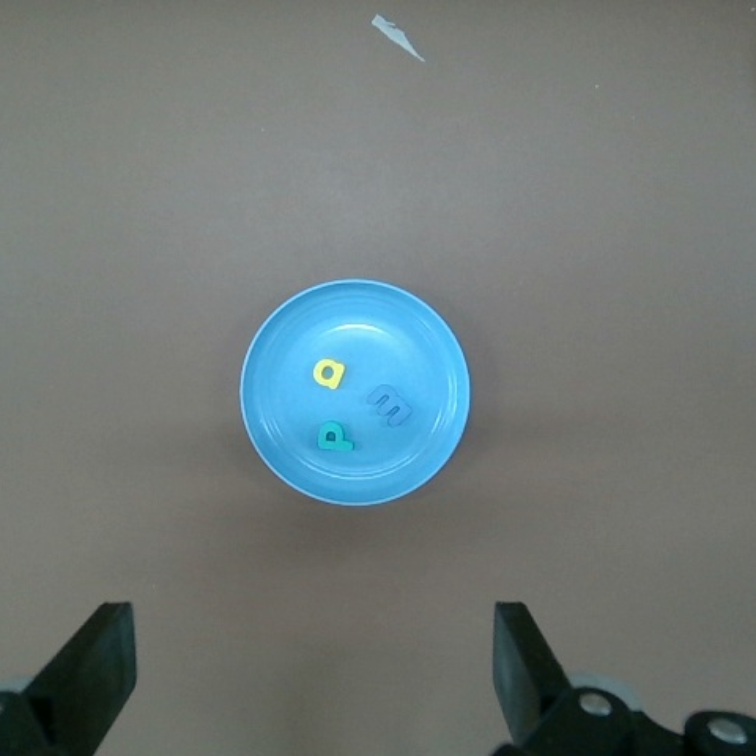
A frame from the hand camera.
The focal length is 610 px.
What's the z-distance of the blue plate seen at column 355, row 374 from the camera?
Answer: 21.5 inches
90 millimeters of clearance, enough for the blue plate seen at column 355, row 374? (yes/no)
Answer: No
